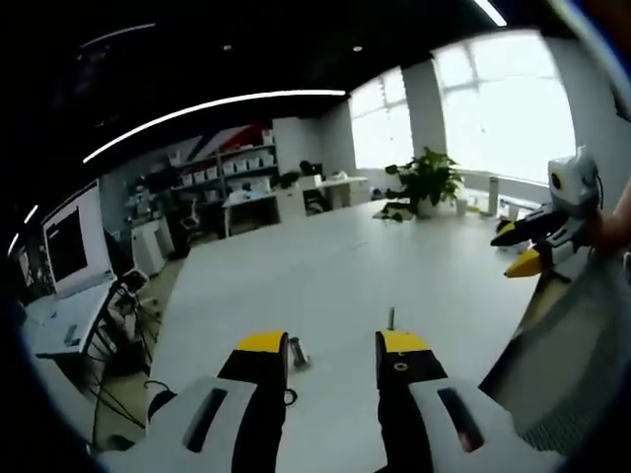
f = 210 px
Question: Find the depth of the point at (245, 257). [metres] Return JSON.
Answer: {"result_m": 0.775}

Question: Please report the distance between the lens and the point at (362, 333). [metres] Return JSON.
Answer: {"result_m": 0.362}

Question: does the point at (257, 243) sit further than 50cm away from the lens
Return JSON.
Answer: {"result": true}

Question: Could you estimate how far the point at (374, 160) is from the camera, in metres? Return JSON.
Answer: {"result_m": 3.823}

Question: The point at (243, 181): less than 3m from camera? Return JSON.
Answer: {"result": false}

